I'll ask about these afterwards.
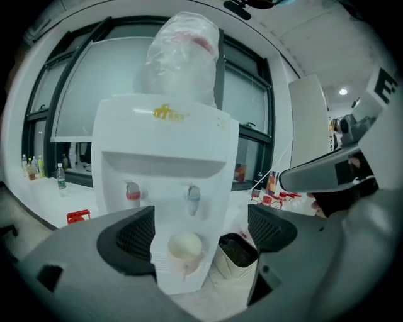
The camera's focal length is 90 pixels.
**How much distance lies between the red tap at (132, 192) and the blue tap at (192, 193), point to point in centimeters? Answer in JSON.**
{"estimate_cm": 10.1}

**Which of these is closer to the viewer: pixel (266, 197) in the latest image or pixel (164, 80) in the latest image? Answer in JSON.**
{"estimate": "pixel (164, 80) in the latest image"}

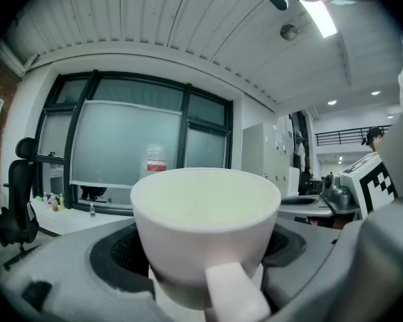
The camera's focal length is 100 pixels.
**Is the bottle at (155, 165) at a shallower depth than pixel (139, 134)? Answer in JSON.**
{"estimate": true}

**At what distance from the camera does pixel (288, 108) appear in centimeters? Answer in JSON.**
{"estimate_cm": 185.0}

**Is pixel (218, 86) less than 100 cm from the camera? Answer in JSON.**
{"estimate": false}

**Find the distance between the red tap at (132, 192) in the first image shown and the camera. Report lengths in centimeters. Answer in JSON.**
{"estimate_cm": 12.9}

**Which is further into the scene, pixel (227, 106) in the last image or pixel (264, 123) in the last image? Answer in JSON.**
{"estimate": "pixel (227, 106) in the last image"}

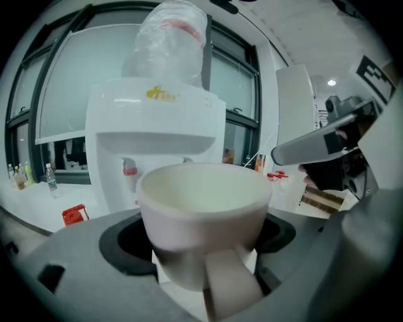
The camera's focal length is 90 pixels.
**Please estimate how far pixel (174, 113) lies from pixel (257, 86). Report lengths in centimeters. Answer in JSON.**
{"estimate_cm": 153.5}

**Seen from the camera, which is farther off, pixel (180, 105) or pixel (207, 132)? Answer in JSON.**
{"estimate": "pixel (207, 132)"}

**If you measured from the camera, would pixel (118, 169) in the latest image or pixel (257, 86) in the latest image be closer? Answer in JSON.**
{"estimate": "pixel (118, 169) in the latest image"}

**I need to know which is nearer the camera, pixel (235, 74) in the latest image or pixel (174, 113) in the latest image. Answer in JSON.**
{"estimate": "pixel (174, 113) in the latest image"}

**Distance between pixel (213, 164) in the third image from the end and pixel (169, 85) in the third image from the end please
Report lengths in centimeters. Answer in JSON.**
{"estimate_cm": 22.0}

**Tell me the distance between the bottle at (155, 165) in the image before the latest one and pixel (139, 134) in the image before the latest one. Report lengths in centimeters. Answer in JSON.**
{"estimate_cm": 78.5}

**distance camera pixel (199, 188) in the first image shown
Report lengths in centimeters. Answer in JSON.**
{"estimate_cm": 21.6}

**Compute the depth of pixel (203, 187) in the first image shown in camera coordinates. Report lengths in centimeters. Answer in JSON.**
{"estimate_cm": 21.8}

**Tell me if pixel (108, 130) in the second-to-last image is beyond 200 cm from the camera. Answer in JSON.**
{"estimate": false}

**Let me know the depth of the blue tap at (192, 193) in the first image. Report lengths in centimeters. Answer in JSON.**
{"estimate_cm": 15.9}

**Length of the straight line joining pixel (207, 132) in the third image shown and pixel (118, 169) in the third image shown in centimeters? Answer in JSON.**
{"estimate_cm": 20.3}

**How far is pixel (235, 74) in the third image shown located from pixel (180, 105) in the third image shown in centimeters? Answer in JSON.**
{"estimate_cm": 131.8}

